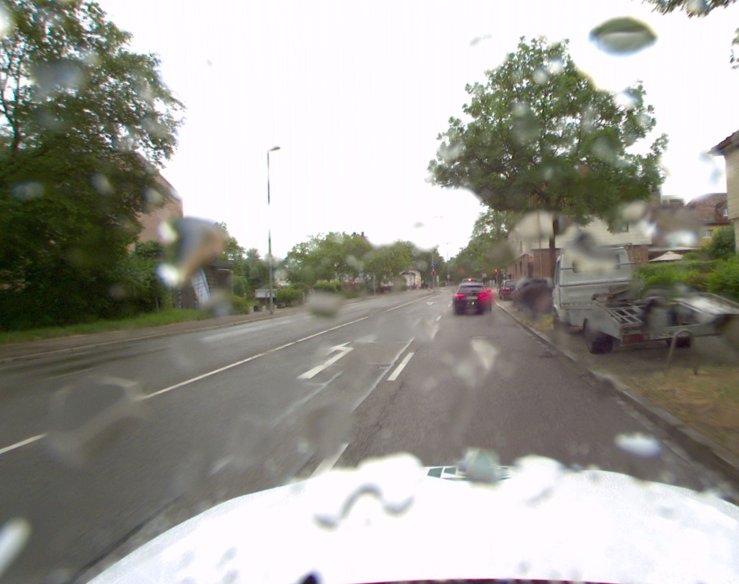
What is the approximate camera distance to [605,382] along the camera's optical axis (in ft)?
22.3

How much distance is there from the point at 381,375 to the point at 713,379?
4.92 metres

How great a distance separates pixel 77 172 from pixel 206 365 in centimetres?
1293

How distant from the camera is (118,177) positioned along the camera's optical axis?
20.6 meters

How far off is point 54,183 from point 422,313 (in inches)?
635

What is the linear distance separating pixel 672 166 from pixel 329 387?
1389cm

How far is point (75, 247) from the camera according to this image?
24.1 m

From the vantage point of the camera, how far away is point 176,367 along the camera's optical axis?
10362 millimetres

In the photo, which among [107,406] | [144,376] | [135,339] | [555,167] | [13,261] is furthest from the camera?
[13,261]

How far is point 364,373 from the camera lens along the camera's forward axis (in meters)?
8.29

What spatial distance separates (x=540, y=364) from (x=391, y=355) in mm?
3145

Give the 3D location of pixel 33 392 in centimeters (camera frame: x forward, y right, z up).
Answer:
(905, -514, -156)

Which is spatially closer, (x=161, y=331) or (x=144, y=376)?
(x=144, y=376)

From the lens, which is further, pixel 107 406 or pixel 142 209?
pixel 142 209

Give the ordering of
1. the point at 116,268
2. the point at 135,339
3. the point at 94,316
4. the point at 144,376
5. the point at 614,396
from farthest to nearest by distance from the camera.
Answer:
the point at 94,316 > the point at 116,268 > the point at 135,339 > the point at 144,376 > the point at 614,396

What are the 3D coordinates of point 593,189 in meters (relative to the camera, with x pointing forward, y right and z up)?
(15.83, 7.81, 3.49)

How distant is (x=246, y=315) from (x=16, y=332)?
32.4 ft

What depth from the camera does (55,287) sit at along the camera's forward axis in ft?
78.9

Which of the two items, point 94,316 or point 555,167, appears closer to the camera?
point 555,167

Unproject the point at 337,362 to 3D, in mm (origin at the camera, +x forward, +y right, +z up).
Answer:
(9793, -500, -1331)

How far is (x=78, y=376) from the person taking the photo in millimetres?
10561

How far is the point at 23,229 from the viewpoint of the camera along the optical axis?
20.5 metres

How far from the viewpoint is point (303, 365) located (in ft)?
31.8
